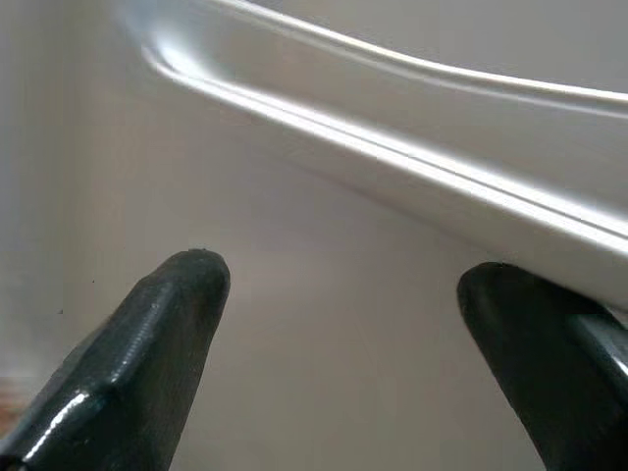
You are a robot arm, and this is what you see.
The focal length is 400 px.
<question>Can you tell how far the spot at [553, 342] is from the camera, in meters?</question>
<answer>around 0.070 meters</answer>
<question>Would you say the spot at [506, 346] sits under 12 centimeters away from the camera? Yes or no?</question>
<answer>yes</answer>
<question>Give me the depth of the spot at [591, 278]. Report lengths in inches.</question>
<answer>around 2.6 inches</answer>
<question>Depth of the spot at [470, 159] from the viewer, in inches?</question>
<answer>around 3.5 inches</answer>
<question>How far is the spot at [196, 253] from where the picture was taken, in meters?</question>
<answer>around 0.093 meters</answer>
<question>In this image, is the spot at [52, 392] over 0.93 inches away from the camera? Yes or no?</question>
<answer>yes</answer>
